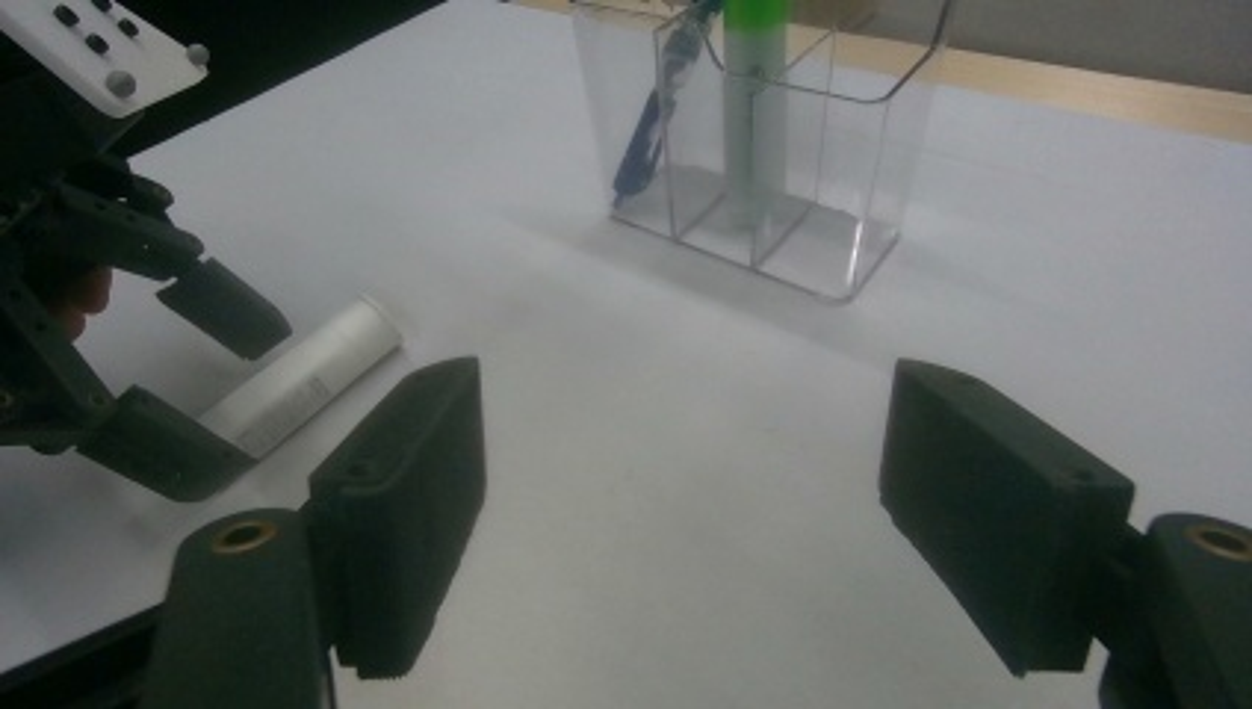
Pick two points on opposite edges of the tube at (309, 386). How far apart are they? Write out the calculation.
Physical size ~ 2.4 cm
Opposite edges: (284, 355), (325, 405)
Size in pixels = sqrt((325 - 284)**2 + (405 - 355)**2) = 65 px
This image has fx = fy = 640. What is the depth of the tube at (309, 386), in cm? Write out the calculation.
Distance = focal length * physical size / size in pixels = 640 * 2.4 / 65 = 23.6 cm
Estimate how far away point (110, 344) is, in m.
0.295
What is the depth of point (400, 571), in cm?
6.8
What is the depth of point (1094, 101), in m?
0.375
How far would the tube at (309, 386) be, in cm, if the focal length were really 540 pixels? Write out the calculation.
Distance = focal length * physical size / size in pixels = 540 * 2.4 / 65 = 19.9 cm
